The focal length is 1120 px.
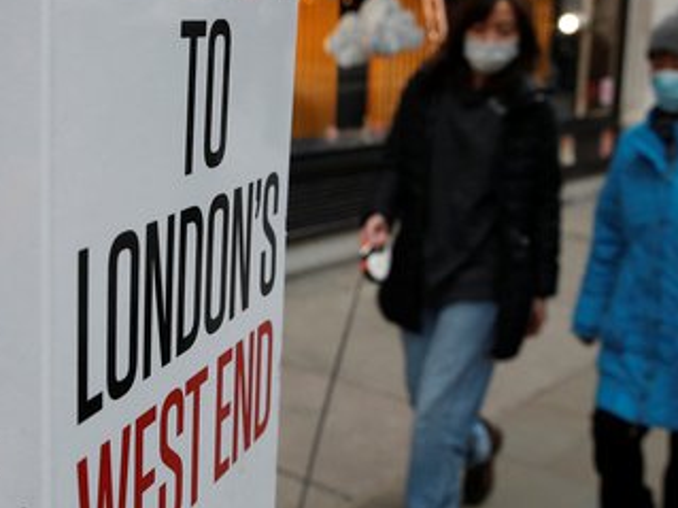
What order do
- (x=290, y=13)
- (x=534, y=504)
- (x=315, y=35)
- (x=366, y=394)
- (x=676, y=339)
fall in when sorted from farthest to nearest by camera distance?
(x=315, y=35)
(x=366, y=394)
(x=534, y=504)
(x=676, y=339)
(x=290, y=13)

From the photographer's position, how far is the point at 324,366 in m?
5.72

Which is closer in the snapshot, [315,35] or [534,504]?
[534,504]

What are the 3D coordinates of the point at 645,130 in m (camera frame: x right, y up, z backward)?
(0.93, 0.38, -3.50)

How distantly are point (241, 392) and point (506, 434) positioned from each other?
3510mm

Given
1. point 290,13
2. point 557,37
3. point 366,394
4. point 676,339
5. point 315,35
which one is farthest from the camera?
point 557,37

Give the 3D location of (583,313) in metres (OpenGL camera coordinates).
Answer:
(0.79, -0.19, -3.71)

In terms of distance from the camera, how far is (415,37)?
8214 millimetres

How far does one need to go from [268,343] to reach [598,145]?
10126 mm

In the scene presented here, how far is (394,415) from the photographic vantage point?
5.12 meters

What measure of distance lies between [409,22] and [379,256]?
477cm

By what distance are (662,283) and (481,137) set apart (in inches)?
27.1

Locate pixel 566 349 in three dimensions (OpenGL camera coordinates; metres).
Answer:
(1.24, -0.52, -6.30)

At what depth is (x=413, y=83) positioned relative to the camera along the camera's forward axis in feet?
11.9

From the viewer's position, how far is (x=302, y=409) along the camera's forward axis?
16.7ft

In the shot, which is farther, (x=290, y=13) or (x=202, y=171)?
(x=290, y=13)

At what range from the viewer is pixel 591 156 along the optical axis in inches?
448

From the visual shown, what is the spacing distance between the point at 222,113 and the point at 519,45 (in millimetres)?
2178

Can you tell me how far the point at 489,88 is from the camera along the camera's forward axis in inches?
138

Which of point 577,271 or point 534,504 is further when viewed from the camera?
point 577,271

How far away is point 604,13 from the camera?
11363 millimetres

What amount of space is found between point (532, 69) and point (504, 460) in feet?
6.01

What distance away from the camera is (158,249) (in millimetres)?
1321
